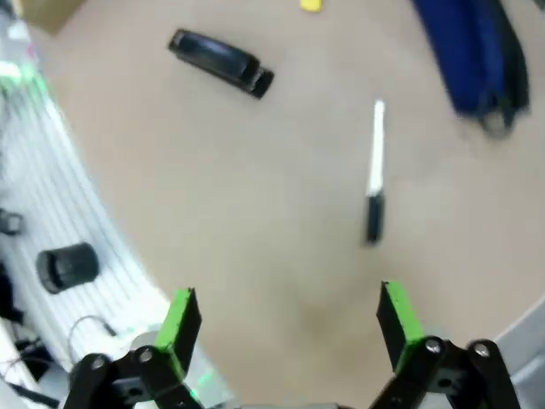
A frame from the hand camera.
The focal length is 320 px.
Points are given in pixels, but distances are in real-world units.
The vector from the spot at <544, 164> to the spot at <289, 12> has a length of 0.340 m.
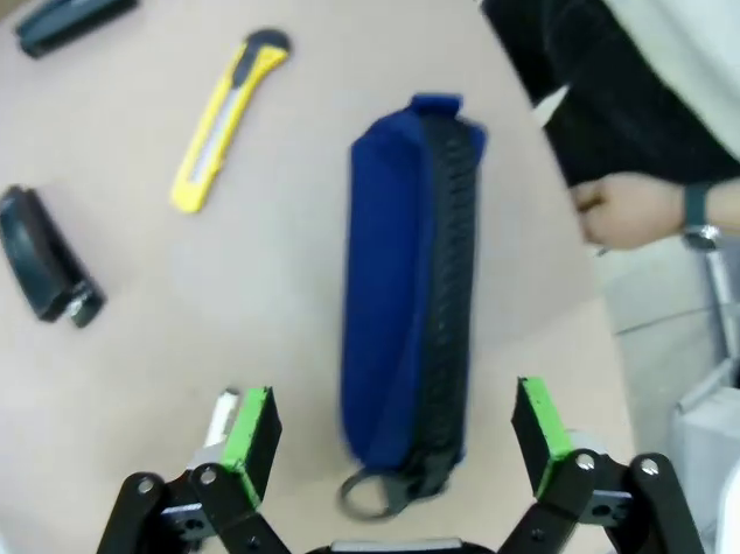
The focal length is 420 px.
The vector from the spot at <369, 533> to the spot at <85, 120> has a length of 0.388 m.
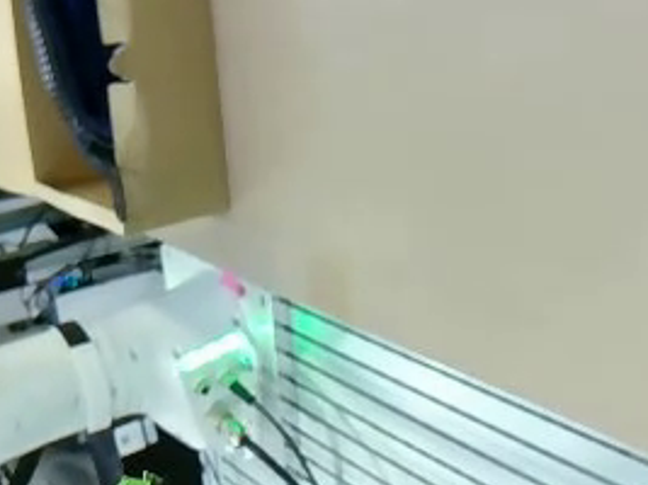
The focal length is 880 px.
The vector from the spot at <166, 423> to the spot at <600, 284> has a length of 0.660 m.
